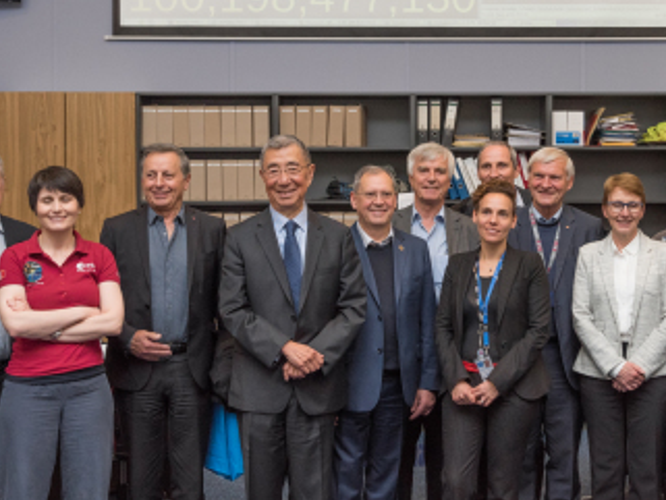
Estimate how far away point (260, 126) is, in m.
5.578
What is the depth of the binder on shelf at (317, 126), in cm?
558.6
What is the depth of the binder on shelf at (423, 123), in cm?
566.4
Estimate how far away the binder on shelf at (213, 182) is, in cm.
550.4
